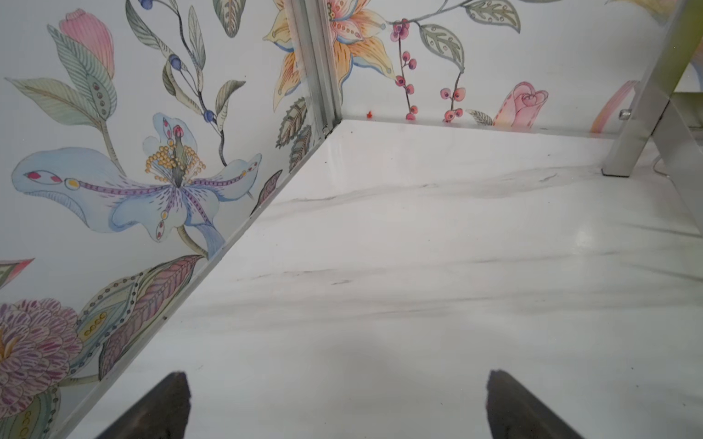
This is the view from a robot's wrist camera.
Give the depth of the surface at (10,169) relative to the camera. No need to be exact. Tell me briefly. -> Looks like 200 mm.
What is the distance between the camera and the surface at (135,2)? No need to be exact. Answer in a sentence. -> The surface at (135,2) sits about 247 mm away.
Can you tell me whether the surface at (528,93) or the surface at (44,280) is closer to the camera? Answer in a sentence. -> That would be the surface at (44,280).
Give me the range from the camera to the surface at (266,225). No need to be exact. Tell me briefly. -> Looks like 321 mm.
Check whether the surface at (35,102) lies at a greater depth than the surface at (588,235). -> nope
